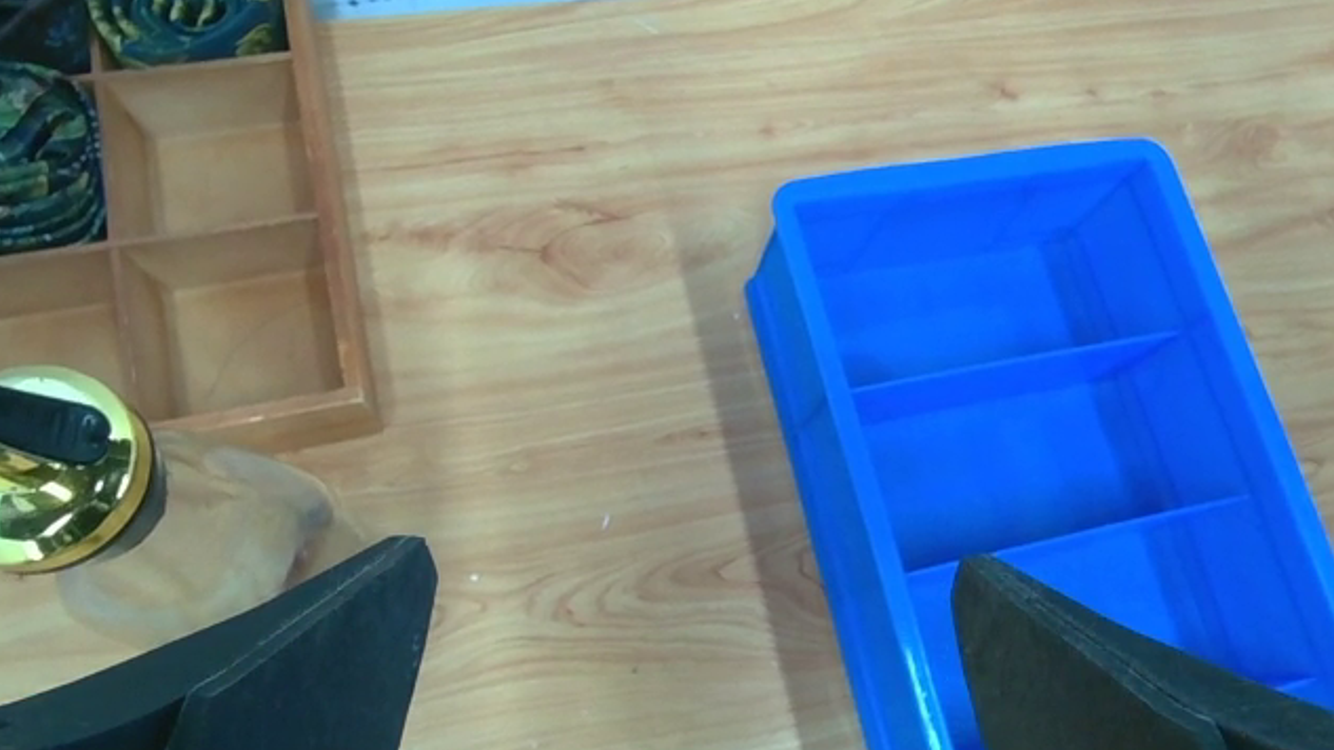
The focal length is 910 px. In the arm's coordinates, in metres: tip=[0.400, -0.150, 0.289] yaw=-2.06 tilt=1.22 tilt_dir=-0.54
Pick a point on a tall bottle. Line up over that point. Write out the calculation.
Tall bottle: pixel (171, 523)
Going straight down, the gripper lands at: (610, 702)
Gap right in the picture ≈ -0.096 m
Gap up in the picture ≈ 0.011 m
Picture right, in the arm's axes = (cos(yaw), sin(yaw)) = (cos(-2.06), sin(-2.06)) = (-0.470, -0.883)
Picture up, in the arm's axes = (-sin(yaw), cos(yaw)) = (0.883, -0.470)
Move = gap right × picture right + gap up × picture up = -0.096 × (-0.470, -0.883) + 0.011 × (0.883, -0.470) = (0.055, 0.080) m
New position = tip + move = (0.400, -0.150) + (0.055, 0.080) = (0.455, -0.070) m
Distance to move = √(0.055² + 0.080²) = 0.097 m
Lined up already (within 0.02 m)? 0.097 ≥ 0.02, so no
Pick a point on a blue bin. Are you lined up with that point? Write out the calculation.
Blue bin: pixel (1027, 413)
Going straight down, the gripper lands at: (610, 702)
Gap right in the picture ≈ 0.206 m
Gap up in the picture ≈ 0.148 m
Picture right, in the arm's axes = (cos(yaw), sin(yaw)) = (cos(-2.06), sin(-2.06)) = (-0.470, -0.883)
Picture up, in the arm's axes = (-sin(yaw), cos(yaw)) = (0.883, -0.470)
Move = gap right × picture right + gap up × picture up = 0.206 × (-0.470, -0.883) + 0.148 × (0.883, -0.470) = (0.034, -0.251) m
New position = tip + move = (0.400, -0.150) + (0.034, -0.251) = (0.434, -0.401) m
Distance to move = √(0.034² + (-0.251)²) = 0.253 m
Lined up (within 0.02 m)? 0.253 ≥ 0.02, so no
